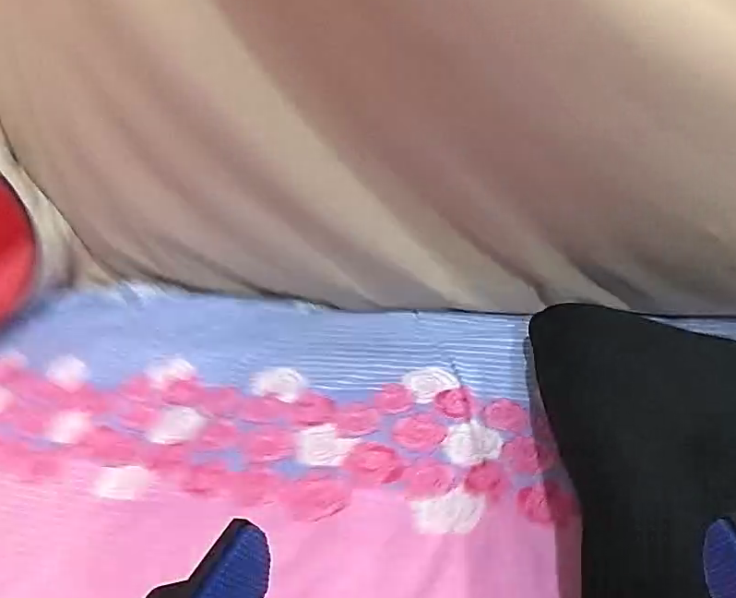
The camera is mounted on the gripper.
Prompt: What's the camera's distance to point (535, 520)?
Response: 26.0 cm

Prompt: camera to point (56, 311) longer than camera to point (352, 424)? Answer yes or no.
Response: yes

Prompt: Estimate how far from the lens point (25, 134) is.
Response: 42.2 cm

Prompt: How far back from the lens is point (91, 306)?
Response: 50.4 cm

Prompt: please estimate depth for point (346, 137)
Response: 34.7 cm

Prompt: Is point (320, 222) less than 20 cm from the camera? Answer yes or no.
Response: no

